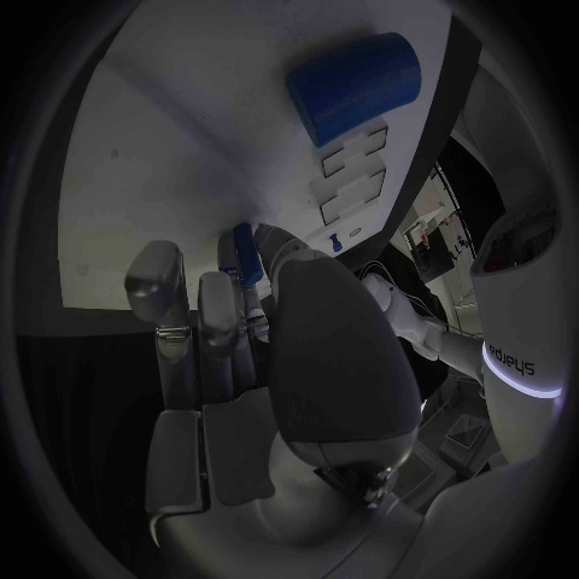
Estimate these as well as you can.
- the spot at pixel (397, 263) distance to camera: 116 centimeters
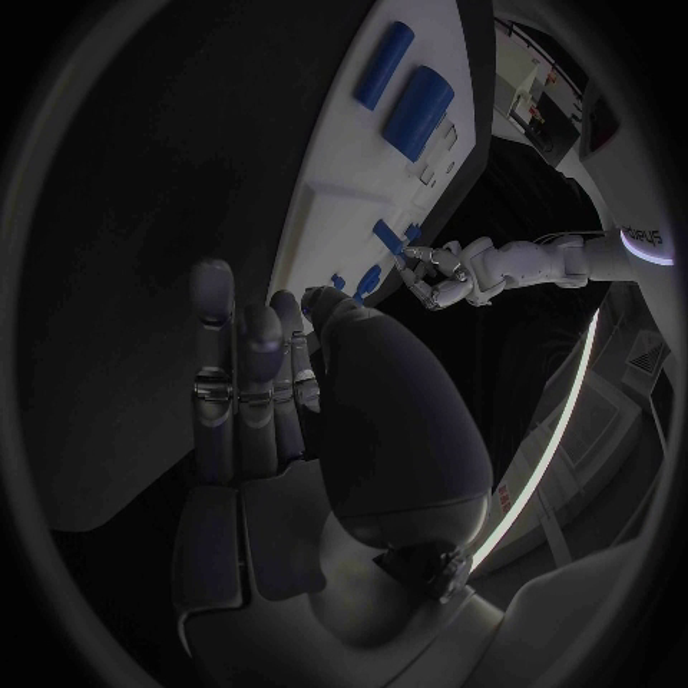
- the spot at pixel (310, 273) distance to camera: 18 centimeters
